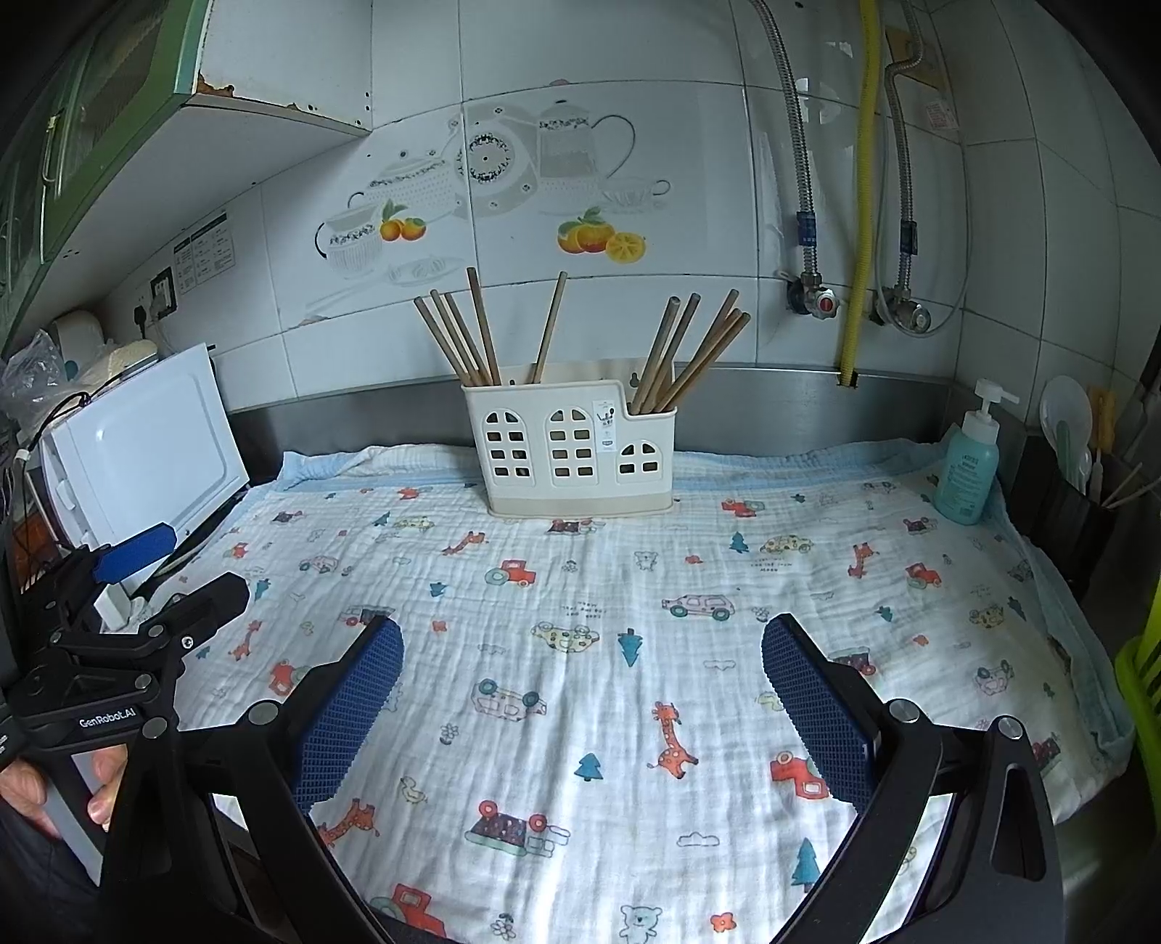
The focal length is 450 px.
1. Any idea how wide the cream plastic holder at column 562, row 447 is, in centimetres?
18.9
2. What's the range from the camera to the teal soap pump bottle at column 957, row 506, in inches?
14.6
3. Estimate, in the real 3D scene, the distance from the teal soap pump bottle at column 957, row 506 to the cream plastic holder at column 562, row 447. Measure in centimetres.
44.7
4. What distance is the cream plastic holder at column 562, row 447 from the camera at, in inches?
16.3
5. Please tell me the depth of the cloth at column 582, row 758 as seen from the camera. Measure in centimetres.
23.3
